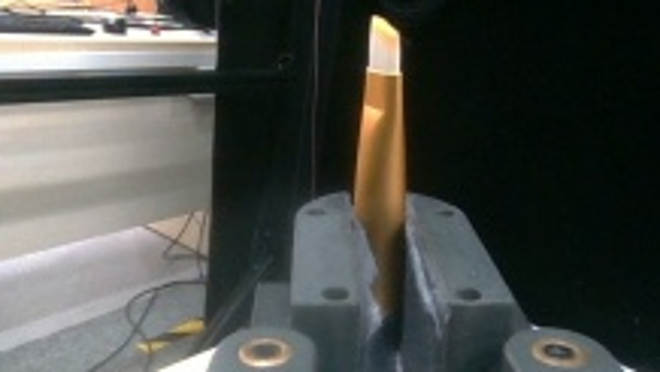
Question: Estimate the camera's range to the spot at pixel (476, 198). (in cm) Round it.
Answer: around 140 centimetres

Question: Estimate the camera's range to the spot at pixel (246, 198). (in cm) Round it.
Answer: around 149 centimetres

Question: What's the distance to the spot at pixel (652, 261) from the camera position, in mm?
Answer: around 1181 millimetres

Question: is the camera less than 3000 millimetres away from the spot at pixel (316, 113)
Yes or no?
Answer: yes

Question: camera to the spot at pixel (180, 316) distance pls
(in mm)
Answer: around 1882 millimetres

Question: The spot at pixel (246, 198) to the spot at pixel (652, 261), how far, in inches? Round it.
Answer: around 33 inches

